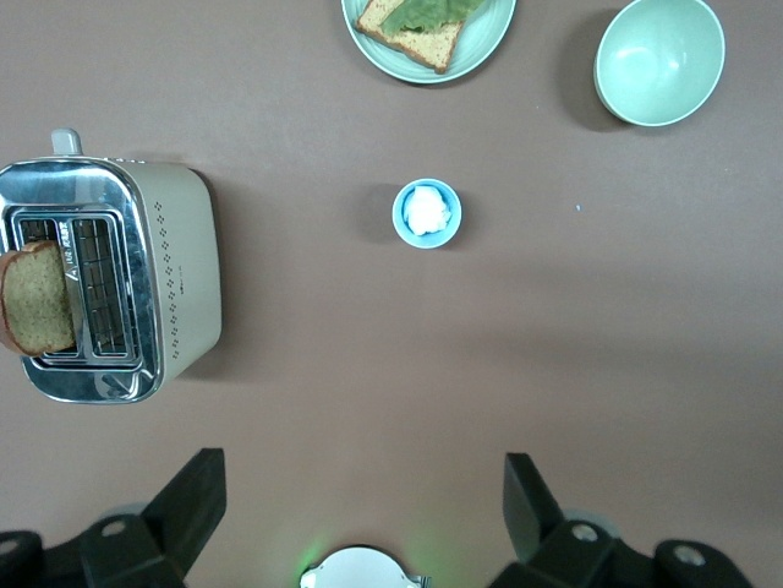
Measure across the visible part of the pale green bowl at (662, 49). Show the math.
Real size: about 13.3 cm
Edge pixels: (595, 63), (723, 63)
Apparent size = 723 - 595 = 128 px
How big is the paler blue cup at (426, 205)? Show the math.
Real size: about 8.3 cm
Edge pixels: (426, 178), (426, 248)
Apparent size = 248 - 178 = 70 px
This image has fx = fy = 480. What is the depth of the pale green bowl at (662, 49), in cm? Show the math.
Depth = focal length * real size / apparent size = 480 * 13.3 / 128 = 49.9 cm
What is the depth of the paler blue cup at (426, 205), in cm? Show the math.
Depth = focal length * real size / apparent size = 480 * 8.3 / 70 = 56.9 cm
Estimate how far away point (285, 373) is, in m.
0.671
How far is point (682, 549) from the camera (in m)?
0.101
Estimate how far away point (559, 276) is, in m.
0.623
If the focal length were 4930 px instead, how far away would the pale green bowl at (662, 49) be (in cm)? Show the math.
Depth = focal length * real size / apparent size = 4930 * 13.3 / 128 = 512.3 cm
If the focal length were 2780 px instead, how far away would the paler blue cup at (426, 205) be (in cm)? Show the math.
Depth = focal length * real size / apparent size = 2780 * 8.3 / 70 = 329.6 cm
